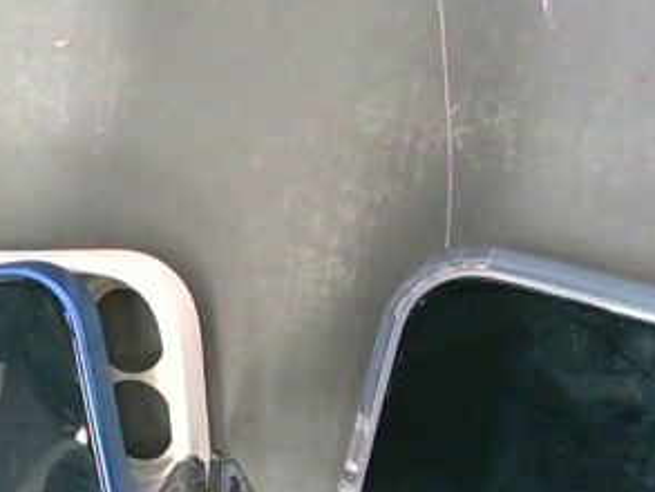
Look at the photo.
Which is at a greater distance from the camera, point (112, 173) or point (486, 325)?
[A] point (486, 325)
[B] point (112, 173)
[B]
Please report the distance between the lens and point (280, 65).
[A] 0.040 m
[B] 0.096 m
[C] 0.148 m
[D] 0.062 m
[C]
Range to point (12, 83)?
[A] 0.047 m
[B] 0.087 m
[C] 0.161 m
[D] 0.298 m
[C]
